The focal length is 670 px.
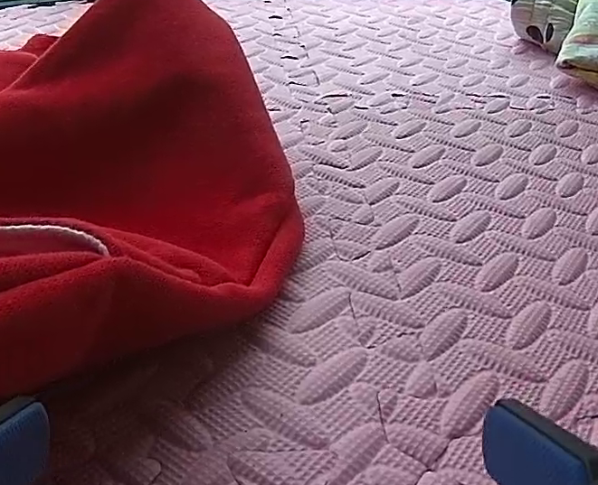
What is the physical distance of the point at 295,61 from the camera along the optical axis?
0.505m

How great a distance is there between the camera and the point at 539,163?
0.382m

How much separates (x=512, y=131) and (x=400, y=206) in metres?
0.129

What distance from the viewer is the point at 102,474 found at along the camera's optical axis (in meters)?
0.196

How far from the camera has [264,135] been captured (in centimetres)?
31.2

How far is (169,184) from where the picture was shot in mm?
292

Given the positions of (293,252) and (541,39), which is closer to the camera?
(293,252)

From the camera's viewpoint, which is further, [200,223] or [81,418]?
[200,223]

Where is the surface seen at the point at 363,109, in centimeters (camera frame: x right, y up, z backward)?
(4.2, 8.7, -43.6)

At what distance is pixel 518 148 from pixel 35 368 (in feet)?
1.035

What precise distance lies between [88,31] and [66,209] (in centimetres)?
9.6

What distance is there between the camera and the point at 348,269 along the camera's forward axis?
11.50 inches

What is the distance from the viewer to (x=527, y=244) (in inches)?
12.27

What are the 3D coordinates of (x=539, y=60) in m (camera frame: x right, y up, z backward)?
(0.209, 0.156, -0.541)

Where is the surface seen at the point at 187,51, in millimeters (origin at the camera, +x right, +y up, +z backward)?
(-54, 93, -316)

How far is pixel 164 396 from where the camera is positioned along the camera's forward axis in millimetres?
226

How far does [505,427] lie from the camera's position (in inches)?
4.96

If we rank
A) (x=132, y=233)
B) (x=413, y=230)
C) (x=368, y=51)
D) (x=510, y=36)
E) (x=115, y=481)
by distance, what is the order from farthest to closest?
(x=510, y=36) > (x=368, y=51) > (x=413, y=230) > (x=132, y=233) > (x=115, y=481)

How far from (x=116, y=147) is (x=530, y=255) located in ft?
0.647

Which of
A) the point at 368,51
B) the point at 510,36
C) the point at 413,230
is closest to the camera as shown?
the point at 413,230

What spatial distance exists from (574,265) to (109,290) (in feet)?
0.700

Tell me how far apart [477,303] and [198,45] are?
0.590 feet
